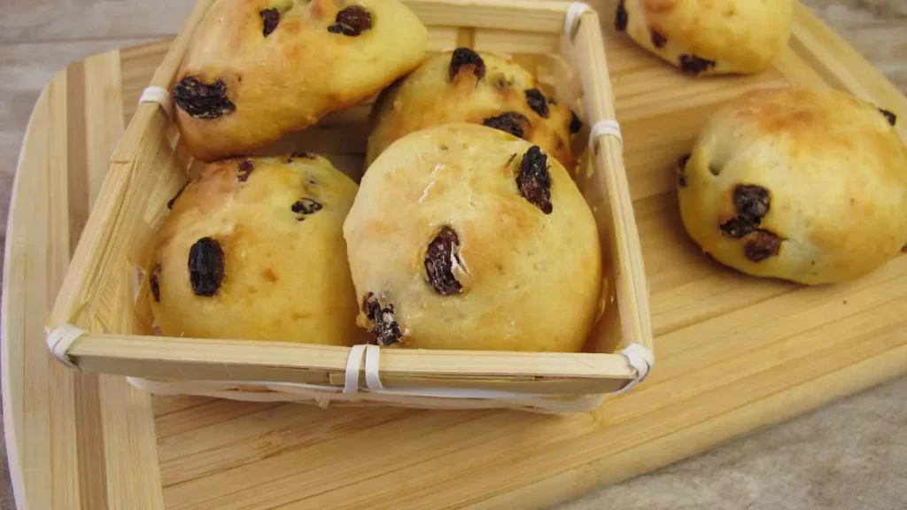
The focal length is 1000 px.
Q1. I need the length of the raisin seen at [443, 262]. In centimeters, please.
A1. ~1.7 centimeters

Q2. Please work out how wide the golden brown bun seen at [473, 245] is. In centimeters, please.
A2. ~6.7 centimeters

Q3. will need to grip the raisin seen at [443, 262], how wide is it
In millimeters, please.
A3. ~8 millimeters

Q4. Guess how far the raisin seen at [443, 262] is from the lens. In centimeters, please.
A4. ~25.2 centimeters

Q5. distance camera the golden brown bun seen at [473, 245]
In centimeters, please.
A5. ~25.3 centimeters

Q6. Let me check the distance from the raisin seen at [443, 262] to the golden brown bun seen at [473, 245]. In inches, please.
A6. ~0.3 inches

